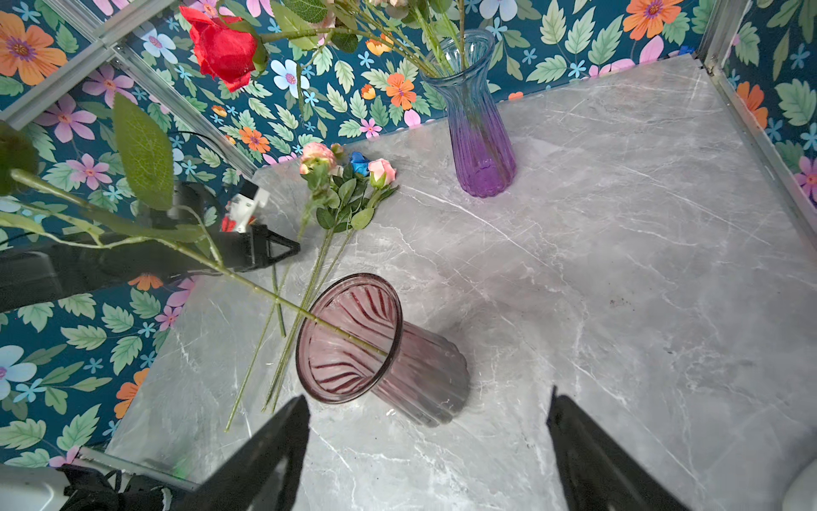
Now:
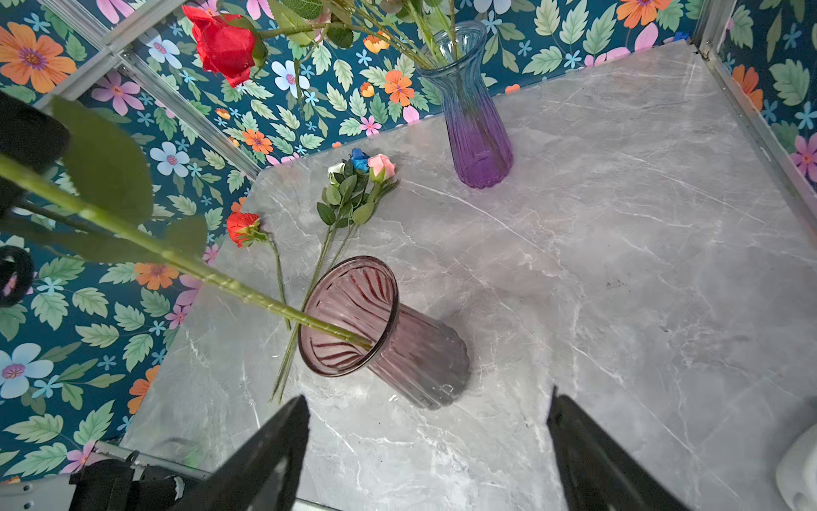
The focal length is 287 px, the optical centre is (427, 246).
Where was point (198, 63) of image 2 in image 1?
[194, 60]
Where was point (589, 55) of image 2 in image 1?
[593, 65]
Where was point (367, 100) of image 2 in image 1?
[367, 102]
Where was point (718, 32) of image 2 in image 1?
[723, 48]
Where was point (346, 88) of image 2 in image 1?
[347, 90]
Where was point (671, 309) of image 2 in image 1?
[675, 330]
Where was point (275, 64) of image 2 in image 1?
[274, 63]
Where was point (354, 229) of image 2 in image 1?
[352, 235]
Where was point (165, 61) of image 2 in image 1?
[160, 56]
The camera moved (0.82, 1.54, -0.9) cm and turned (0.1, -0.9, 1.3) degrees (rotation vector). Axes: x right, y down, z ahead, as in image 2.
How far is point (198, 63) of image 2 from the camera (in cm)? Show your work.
Match in image 1: (194, 60)
Lens distortion: small, but non-square pixels can throw off triangulation
Depth ~ 69.8 cm
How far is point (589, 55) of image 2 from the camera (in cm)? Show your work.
Match in image 1: (593, 65)
Lens distortion: small, but non-square pixels can throw off triangulation
Depth ~ 58.4 cm
